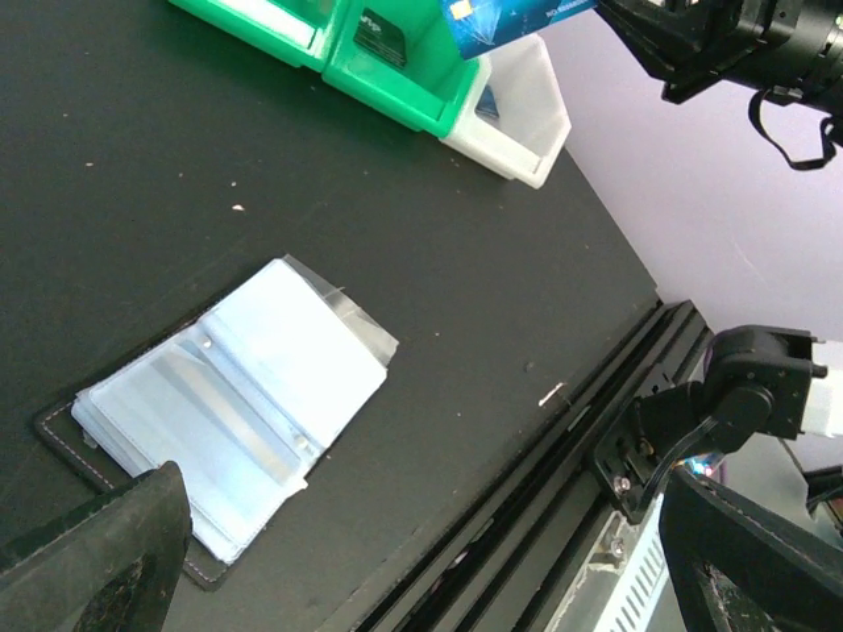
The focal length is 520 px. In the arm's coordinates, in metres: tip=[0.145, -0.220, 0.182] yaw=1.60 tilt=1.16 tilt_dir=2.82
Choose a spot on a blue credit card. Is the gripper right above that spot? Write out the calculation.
Blue credit card: at (484, 25)
Going straight down, the gripper lands at: (166, 586)
Offset right in the picture ≈ 0.054 m
Offset up in the picture ≈ 0.270 m
Picture right, in the arm's axes = (cos(yaw), sin(yaw)) = (cos(1.60), sin(1.60)) = (-0.029, 1.000)
Picture up, in the arm's axes = (-sin(yaw), cos(yaw)) = (-1.000, -0.029)
Move = offset right × picture right + offset up × picture up = 0.054 × (-0.029, 1.000) + 0.270 × (-1.000, -0.029) = (-0.272, 0.046) m
New position = tip + move = (0.145, -0.220) + (-0.272, 0.046) = (-0.127, -0.174) m
Distance to move = √((-0.272)² + 0.046²) = 0.276 m
Lined up (within 0.02 m)? 0.276 ≥ 0.02, so no
